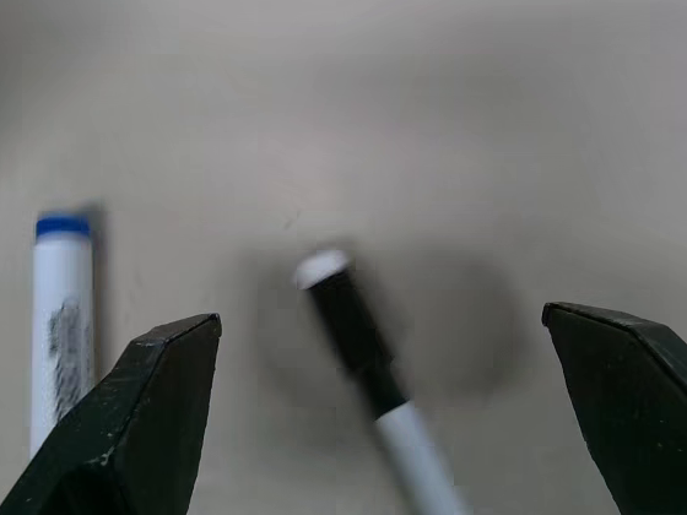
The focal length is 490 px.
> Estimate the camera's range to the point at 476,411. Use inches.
4.2 in from the camera.
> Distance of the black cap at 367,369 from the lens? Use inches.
Estimated at 4.3 in.
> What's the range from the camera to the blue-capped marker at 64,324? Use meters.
0.116 m.
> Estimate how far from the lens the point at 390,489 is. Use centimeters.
10.4 cm from the camera.
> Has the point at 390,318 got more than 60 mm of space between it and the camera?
yes
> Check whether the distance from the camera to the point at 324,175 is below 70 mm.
no
